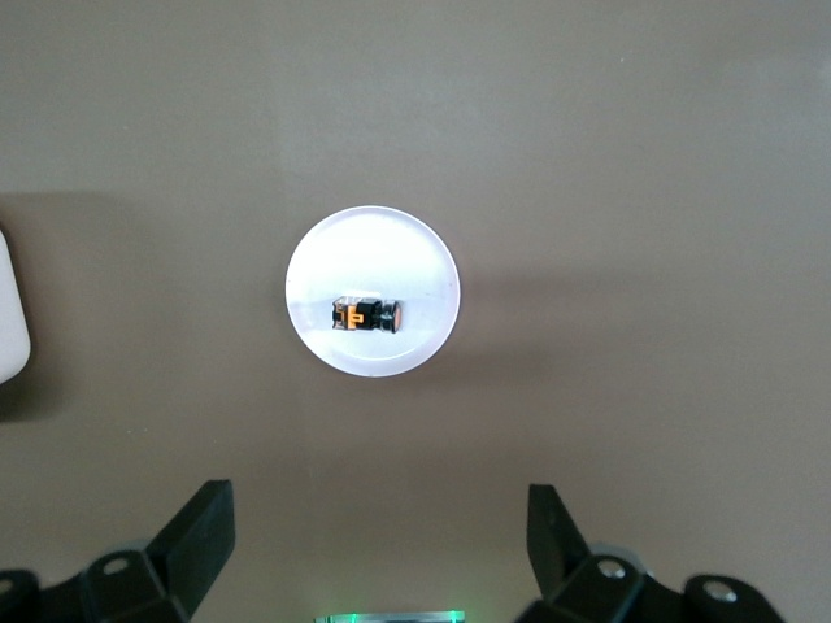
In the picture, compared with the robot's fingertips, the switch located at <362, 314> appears higher.
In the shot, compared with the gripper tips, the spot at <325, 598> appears lower.
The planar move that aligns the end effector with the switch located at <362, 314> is 43 mm left and 17 mm up.
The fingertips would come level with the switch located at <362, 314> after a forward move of 359 mm.
